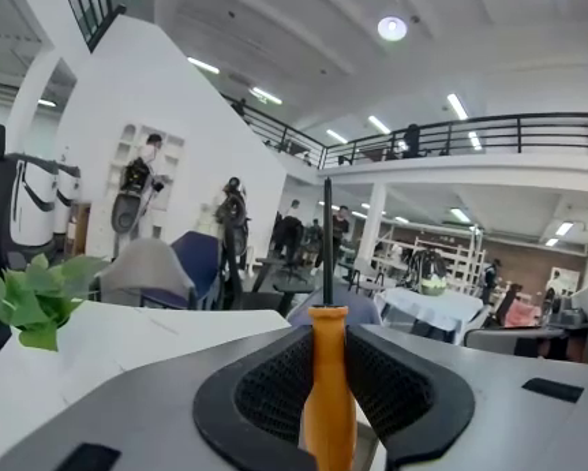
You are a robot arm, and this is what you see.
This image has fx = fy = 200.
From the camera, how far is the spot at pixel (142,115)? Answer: 2.34 metres
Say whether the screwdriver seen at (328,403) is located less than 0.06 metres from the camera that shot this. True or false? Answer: false
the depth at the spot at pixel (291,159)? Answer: 4.96 metres
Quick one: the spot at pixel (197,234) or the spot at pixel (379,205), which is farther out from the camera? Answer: the spot at pixel (379,205)
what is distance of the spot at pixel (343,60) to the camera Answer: 3.93 metres
